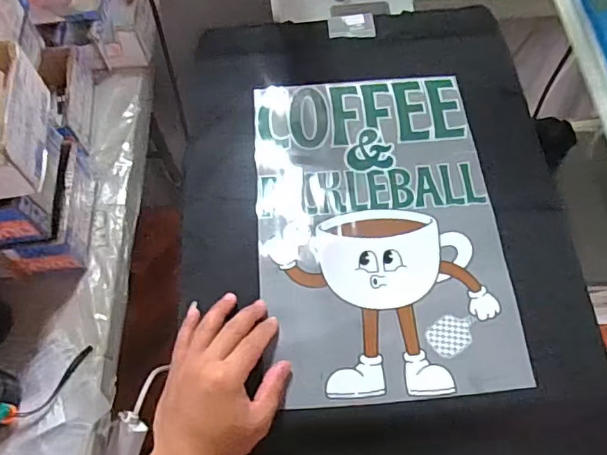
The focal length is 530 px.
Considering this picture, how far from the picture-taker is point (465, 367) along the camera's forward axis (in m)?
0.48

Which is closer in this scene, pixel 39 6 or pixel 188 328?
pixel 188 328

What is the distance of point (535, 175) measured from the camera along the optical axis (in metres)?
0.57

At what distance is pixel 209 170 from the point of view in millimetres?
608

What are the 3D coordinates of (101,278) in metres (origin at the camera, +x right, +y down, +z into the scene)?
(-0.262, 0.066, 0.694)

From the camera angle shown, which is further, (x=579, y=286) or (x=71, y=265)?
(x=71, y=265)

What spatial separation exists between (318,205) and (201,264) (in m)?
0.14

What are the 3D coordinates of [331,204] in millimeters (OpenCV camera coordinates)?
(30, -24, 575)

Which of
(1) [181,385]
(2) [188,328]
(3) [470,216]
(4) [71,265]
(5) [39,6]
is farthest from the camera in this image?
(5) [39,6]

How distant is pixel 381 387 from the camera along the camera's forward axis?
481 millimetres

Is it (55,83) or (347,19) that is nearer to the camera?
(347,19)

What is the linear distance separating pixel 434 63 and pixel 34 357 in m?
0.61

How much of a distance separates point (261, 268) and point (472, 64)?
0.37 m

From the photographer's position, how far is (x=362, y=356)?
49.6 cm

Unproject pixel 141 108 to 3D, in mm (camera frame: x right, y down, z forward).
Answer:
(-255, -187, 839)

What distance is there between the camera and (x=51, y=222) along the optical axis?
0.64 metres

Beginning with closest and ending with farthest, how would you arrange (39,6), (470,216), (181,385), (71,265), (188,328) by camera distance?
(181,385), (188,328), (470,216), (71,265), (39,6)

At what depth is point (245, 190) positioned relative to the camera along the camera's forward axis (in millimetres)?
593

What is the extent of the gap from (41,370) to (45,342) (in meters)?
0.04

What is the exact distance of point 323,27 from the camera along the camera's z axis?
723 mm

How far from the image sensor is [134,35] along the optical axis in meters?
0.82

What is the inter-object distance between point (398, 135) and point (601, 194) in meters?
0.26

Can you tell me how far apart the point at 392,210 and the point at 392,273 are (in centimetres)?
7.4
